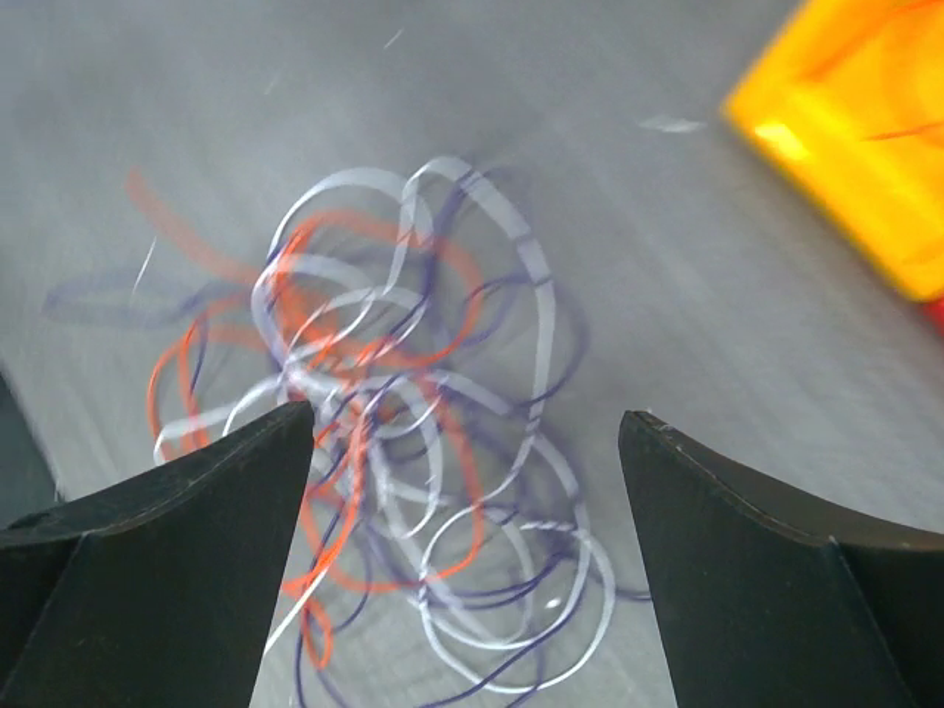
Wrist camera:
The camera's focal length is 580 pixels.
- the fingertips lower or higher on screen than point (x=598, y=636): Higher.
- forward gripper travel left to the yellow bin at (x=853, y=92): 19.3 cm.
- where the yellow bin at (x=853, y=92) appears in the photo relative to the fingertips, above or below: Above.
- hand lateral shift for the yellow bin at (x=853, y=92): Right: 18.5 cm.
